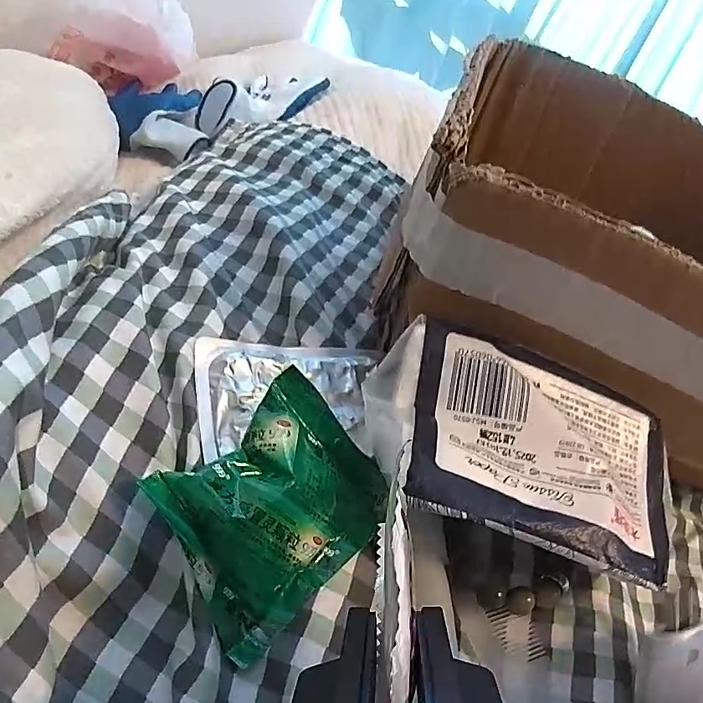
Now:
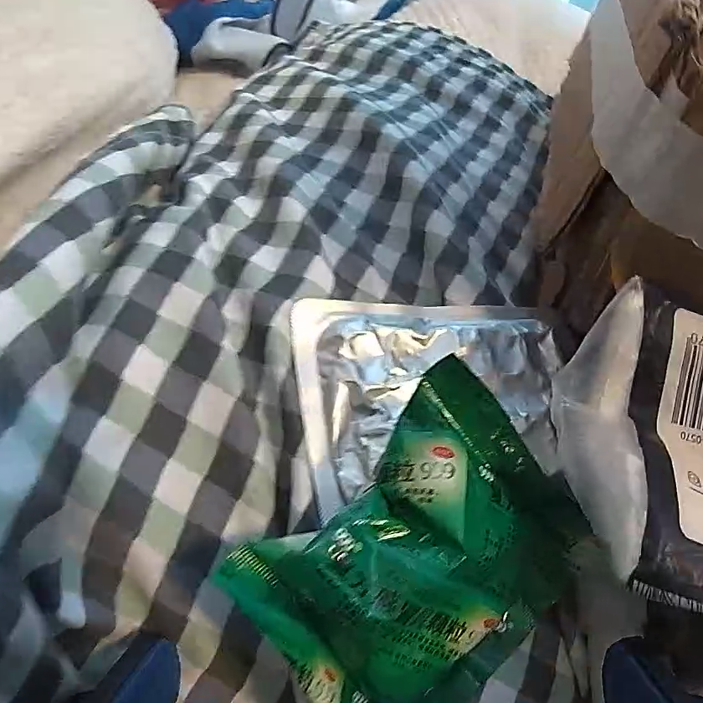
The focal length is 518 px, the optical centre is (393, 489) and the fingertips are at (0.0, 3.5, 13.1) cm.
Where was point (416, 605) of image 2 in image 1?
[263, 511]
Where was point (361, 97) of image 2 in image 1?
[256, 193]
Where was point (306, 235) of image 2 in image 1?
[207, 296]
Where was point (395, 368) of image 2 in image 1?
[260, 384]
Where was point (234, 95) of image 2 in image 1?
[163, 186]
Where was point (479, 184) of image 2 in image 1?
[341, 263]
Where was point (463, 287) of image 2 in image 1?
[313, 335]
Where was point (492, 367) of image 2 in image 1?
[328, 387]
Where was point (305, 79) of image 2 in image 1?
[217, 176]
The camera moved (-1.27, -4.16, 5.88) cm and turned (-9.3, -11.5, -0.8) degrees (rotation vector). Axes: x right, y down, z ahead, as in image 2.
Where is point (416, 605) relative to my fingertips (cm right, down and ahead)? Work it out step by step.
In image 1: (263, 511)
Lens distortion: small
With the camera's turn undone = (263, 511) rotated by (9.3, 11.5, 0.8) degrees = (370, 426)
Shift in y = 426 - 605 = -179 px
Pixels from centre = 426 - 489 = -63 px
Depth = (focal length * move down - pixels from centre * move ahead) / shift = (518 * (-4.16) - (-63) * 5.88) / (-179) = (-2154.88 - (-370.44)) / (-179) = -1784.44 / (-179) = 10.0 cm
Right of the camera = (x - centre x) * depth / focal length = (416 - 393) * 10.0 / 518 = 0.4 cm
Down from the camera = (y - centre y) * depth / focal length = (605 - 489) * 10.0 / 518 = 2.2 cm
From the fingertips = (right, down, depth) - fingertips = (0.4, 2.2, 10.0) - (0.0, 3.5, 13.1) = (0.4, -1.3, -3.1) cm
Would closing now pinch that exact spot? no
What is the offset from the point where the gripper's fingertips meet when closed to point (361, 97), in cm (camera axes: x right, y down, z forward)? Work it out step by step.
In image 1: (256, 193)
Lens distortion: too large to triangulate
Estimated depth ≈ 18.4 cm
Right of the camera ≈ -1.4 cm
Down from the camera ≈ -17.7 cm
From the fingertips = (right, down, depth) - fingertips = (-1.4, -17.7, 18.4) - (0.0, 3.5, 13.1) = (-1.4, -21.2, 5.3) cm
Would closing now pinch that exact spot? no
